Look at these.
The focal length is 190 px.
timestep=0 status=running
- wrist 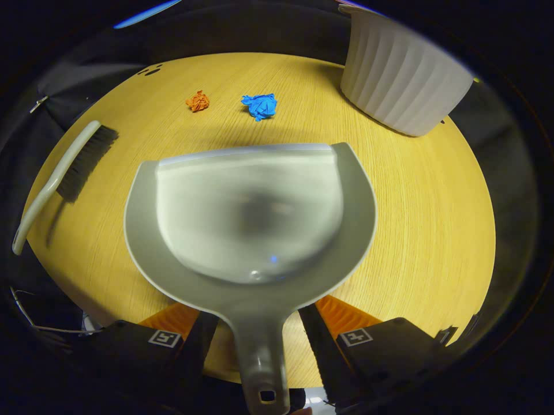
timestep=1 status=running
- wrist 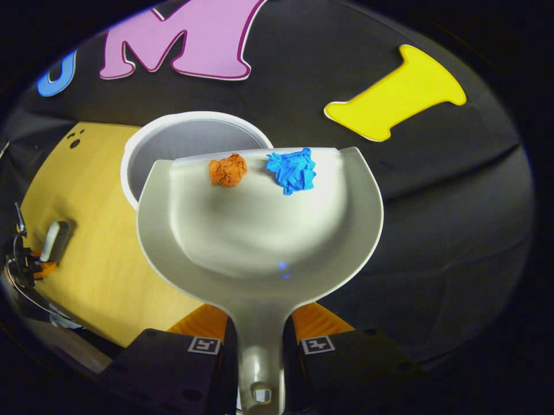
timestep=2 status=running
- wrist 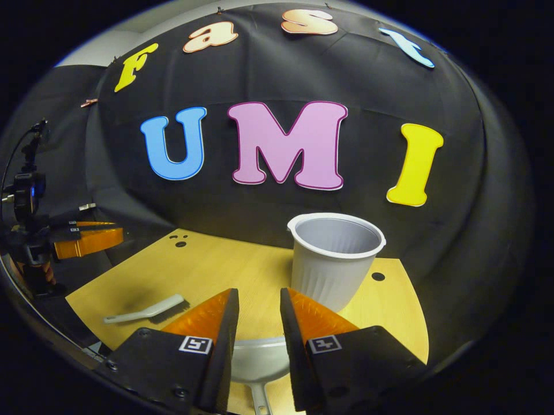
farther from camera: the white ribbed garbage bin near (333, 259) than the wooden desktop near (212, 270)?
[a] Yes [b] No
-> b
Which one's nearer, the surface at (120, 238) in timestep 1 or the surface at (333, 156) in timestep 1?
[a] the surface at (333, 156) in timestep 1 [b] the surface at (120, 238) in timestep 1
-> a
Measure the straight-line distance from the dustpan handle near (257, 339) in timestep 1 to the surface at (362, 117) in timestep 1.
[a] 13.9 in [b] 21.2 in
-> a
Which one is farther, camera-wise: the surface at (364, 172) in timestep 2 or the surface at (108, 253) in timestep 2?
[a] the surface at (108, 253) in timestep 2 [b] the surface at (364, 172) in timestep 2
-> a
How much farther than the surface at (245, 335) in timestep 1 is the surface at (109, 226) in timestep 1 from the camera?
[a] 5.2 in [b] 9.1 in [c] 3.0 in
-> b
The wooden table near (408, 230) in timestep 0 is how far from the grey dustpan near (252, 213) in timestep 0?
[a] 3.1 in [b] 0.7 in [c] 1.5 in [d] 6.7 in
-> d
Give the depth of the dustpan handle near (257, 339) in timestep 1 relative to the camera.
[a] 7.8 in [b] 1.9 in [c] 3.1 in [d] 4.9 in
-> c
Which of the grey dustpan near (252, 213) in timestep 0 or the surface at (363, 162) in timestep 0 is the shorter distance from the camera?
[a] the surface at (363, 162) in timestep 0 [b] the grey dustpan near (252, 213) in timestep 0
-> b
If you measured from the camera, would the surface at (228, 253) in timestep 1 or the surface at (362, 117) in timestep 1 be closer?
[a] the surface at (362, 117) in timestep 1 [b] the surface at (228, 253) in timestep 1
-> b
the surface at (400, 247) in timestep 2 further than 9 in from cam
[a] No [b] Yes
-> b
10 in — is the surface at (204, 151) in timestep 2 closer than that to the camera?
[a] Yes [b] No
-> b
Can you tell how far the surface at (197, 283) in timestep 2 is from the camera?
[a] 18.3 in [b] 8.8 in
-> a
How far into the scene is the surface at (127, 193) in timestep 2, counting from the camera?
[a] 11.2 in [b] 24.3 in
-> b
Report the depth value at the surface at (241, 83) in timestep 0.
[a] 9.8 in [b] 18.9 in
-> a
